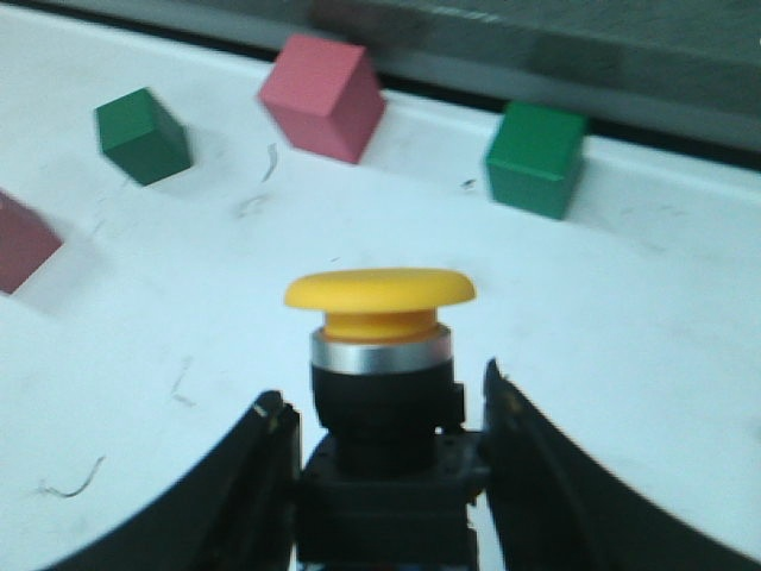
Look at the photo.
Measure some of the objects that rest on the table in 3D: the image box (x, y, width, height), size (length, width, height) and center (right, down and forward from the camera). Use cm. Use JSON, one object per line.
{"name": "green cube", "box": [485, 102, 102, 117], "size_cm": [5.0, 4.8, 4.8], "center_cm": [9.7, -7.3, 36.1]}
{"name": "red cube", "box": [258, 34, 127, 129], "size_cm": [6.2, 6.0, 6.0], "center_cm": [-3.8, -12.7, 41.3]}

